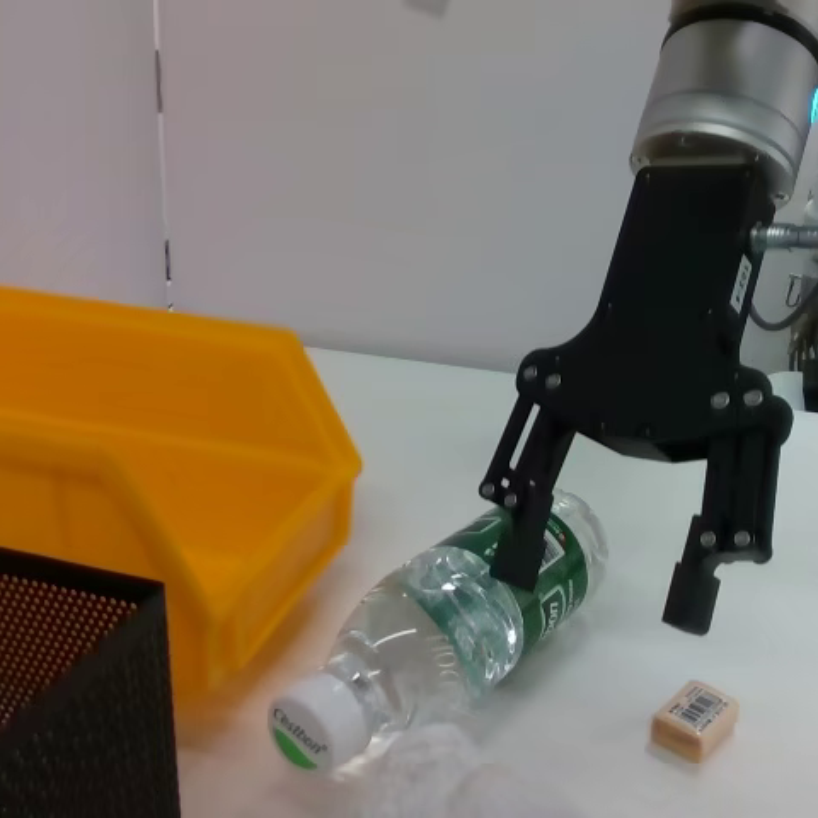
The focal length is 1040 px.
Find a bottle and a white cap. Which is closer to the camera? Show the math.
Bottle: pixel (438, 631), depth ~ 38.4 cm
White cap: pixel (317, 720), depth ~ 34.2 cm
Comparison: 34.2 < 38.4
Closer to the camera: white cap
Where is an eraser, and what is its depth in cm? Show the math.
Pixel: (699, 716)
Endpoints: (677, 754), (710, 687)
Size in the image = sqrt((710 - 677)**2 + (754 - 687)**2) = 75 px
Actual size ~ 3.1 cm
Depth = focal length * actual size / size in the image = 1040 * 3.1 / 75 = 43.0 cm
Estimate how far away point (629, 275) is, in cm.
35.8
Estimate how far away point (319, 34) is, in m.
0.736
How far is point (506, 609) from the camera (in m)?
0.406
